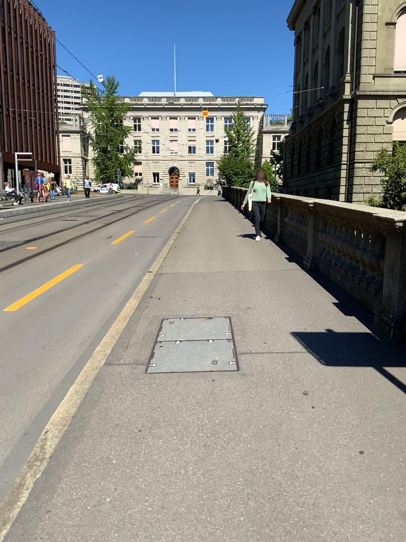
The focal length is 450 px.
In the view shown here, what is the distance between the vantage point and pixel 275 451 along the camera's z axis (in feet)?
7.74

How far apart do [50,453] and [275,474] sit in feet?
3.93

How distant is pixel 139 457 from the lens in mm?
2342

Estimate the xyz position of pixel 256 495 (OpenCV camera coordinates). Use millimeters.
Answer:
(235, 1020, 2031)

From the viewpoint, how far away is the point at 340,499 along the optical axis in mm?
1989

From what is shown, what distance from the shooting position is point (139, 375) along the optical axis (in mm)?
3369

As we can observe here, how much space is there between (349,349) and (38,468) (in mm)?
2569

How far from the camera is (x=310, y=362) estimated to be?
353 centimetres

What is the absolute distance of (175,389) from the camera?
311 centimetres

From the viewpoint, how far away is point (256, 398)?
2949 mm

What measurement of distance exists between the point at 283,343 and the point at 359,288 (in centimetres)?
149

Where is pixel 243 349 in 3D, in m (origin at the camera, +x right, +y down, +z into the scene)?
(0.33, 0.68, 3.81)

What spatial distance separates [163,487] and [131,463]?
26cm

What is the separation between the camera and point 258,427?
259 centimetres

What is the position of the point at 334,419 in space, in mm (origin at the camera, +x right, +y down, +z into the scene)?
(768, 883, 2652)

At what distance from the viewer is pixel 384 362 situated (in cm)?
346
